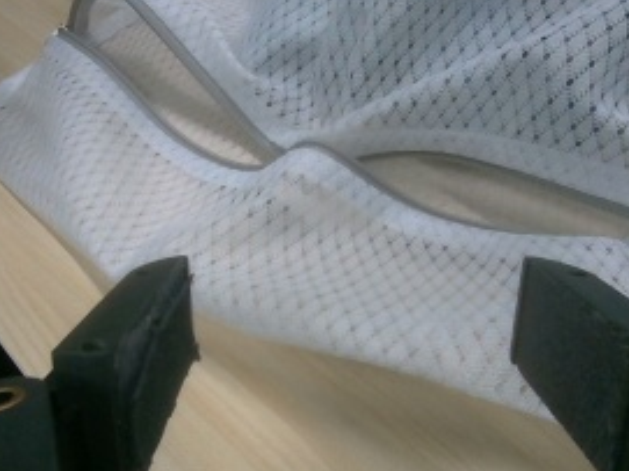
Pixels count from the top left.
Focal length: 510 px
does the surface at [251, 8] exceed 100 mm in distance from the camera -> yep
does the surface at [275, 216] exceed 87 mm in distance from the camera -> yep
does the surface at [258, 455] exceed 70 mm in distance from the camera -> yep
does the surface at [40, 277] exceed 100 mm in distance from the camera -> yep
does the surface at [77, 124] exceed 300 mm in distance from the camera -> nope
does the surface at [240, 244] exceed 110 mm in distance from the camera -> yep
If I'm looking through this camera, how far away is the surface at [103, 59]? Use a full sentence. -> Judging by eye, the surface at [103, 59] is 247 mm from the camera.
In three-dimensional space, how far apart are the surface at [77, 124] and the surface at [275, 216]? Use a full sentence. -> The estimated distance from the surface at [275, 216] to the surface at [77, 124] is 117 mm.
